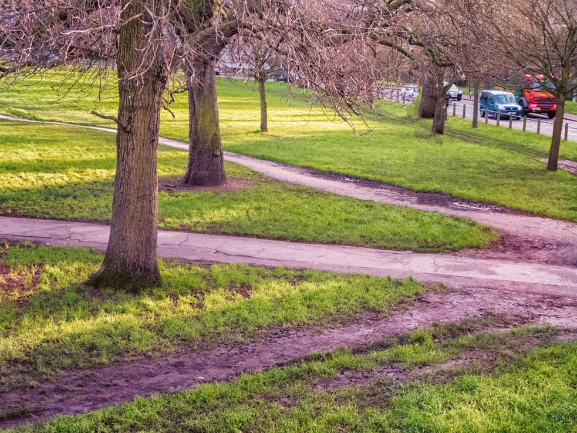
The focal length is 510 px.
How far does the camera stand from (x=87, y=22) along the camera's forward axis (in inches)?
264

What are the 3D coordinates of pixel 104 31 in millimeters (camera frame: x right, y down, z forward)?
(-2303, -2311, 6372)

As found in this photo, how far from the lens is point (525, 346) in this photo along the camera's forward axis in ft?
18.1

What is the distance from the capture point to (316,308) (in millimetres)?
6742

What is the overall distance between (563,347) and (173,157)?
47.6 feet

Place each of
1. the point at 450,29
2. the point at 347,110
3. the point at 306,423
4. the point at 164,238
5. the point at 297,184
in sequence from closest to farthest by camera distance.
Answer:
the point at 306,423 < the point at 347,110 < the point at 164,238 < the point at 450,29 < the point at 297,184

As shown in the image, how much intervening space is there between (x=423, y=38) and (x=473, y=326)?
650cm

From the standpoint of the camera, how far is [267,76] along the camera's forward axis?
24110 millimetres

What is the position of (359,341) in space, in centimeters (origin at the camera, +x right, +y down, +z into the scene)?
(82, 144, 591)

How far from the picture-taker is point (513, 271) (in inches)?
339

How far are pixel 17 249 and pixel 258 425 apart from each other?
601 centimetres

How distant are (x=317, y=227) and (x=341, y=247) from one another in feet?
3.79

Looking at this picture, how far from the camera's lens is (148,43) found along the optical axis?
17.3 ft

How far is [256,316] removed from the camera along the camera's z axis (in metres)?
6.39

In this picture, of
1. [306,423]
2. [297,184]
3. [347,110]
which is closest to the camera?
[306,423]

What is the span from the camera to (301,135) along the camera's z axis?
2694cm

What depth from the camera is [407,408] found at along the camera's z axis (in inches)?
168

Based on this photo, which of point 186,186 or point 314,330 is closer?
point 314,330

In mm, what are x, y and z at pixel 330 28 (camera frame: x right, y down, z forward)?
(562, -2499, 6781)

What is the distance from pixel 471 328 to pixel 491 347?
0.80 m

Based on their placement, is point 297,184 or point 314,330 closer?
point 314,330

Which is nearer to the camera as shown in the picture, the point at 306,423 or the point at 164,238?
the point at 306,423

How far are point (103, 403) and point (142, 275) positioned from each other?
2.73 meters
